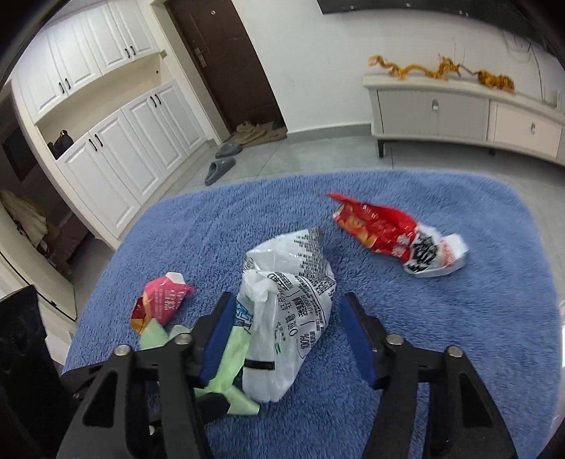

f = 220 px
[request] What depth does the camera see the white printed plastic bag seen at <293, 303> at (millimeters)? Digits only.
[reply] 109
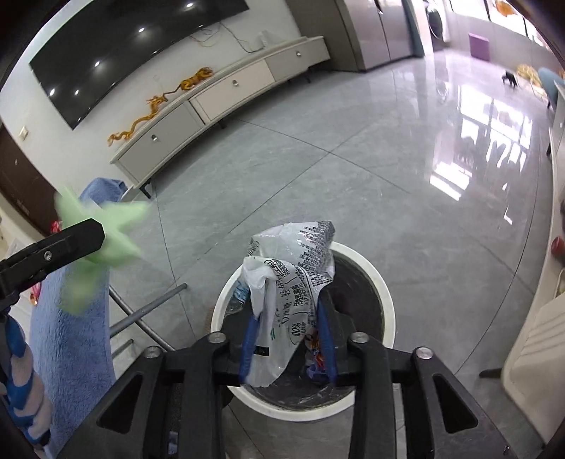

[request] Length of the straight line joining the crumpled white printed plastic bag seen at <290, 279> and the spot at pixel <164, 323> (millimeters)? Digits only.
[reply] 762
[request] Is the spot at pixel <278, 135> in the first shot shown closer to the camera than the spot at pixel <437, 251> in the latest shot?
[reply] No.
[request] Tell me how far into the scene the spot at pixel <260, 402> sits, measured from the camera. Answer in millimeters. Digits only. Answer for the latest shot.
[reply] 208
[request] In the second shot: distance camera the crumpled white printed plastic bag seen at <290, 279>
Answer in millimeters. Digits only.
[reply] 106
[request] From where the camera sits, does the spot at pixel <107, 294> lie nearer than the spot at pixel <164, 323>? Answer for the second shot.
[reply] Yes.
